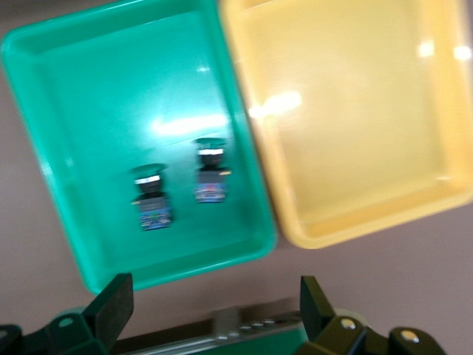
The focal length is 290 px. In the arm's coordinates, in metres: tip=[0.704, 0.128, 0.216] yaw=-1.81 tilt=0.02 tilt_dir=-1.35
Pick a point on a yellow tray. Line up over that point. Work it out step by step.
Yellow tray: at (355, 85)
Spot straight below the gripper: (225, 206)
Error right in the image ≈ 0.169 m
Error up in the image ≈ 0.155 m
Image right, in the arm's axes = (cos(yaw), sin(yaw)) = (cos(-1.81), sin(-1.81)) = (-0.237, -0.972)
Image up, in the arm's axes = (-sin(yaw), cos(yaw)) = (0.972, -0.237)
Move = error right * image right + error up * image up = 0.169 * (-0.237, -0.972) + 0.155 * (0.972, -0.237) = (0.111, -0.201) m
Target = tip + move = (0.704, 0.128) + (0.111, -0.201) = (0.815, -0.073) m
Length of the move = sqrt(0.111^2 + (-0.201)^2) = 0.230 m
Lined up already (within 0.02 m)? 0.230 >= 0.02, so no
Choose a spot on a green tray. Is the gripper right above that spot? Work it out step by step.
Green tray: at (119, 83)
Spot straight below the gripper: (225, 206)
Error right in the image ≈ -0.128 m
Error up in the image ≈ 0.158 m
Image right, in the arm's axes = (cos(yaw), sin(yaw)) = (cos(-1.81), sin(-1.81)) = (-0.237, -0.972)
Image up, in the arm's axes = (-sin(yaw), cos(yaw)) = (0.972, -0.237)
Move = error right * image right + error up * image up = -0.128 * (-0.237, -0.972) + 0.158 * (0.972, -0.237) = (0.184, 0.087) m
Target = tip + move = (0.704, 0.128) + (0.184, 0.087) = (0.888, 0.215) m
Length of the move = sqrt(0.184^2 + 0.087^2) = 0.204 m
Lined up (within 0.02 m)? 0.204 >= 0.02, so no
